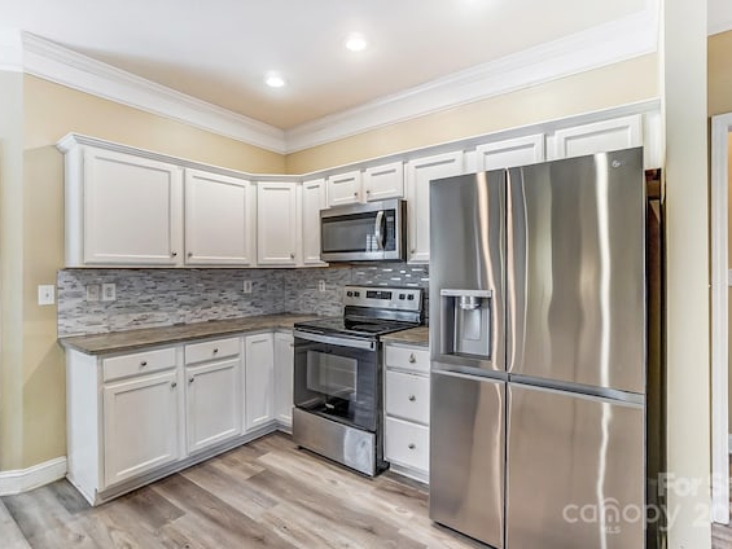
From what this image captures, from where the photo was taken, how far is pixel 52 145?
2.64 metres

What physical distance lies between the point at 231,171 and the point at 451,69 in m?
1.88

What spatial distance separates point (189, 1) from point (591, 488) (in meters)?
3.01

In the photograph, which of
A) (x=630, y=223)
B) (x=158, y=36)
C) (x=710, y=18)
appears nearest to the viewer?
(x=630, y=223)

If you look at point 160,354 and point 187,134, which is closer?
point 160,354

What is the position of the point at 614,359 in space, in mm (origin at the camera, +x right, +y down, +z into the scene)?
(989, 337, 1562)

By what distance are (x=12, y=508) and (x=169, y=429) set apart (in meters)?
0.85

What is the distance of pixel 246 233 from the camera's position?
344 centimetres

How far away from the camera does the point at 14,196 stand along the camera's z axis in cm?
252

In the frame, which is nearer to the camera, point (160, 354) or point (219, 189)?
point (160, 354)

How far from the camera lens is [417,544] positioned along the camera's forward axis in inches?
77.5

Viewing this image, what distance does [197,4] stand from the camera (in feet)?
7.11

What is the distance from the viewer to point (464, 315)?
2022 millimetres

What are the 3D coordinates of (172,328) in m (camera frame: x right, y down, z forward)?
(-1.49, 0.41, 3.13)

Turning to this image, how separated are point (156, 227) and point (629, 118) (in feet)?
9.85

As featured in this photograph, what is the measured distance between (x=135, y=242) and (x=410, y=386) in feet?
6.79

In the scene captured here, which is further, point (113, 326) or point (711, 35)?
point (113, 326)

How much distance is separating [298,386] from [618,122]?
2.67m

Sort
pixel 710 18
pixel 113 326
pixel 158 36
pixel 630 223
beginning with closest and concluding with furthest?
1. pixel 630 223
2. pixel 710 18
3. pixel 158 36
4. pixel 113 326

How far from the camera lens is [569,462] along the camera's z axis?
1653mm

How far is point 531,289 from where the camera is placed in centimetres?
175

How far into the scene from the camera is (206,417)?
2.85 metres

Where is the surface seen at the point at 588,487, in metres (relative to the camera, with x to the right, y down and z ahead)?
(0.91, 0.87, 1.61)
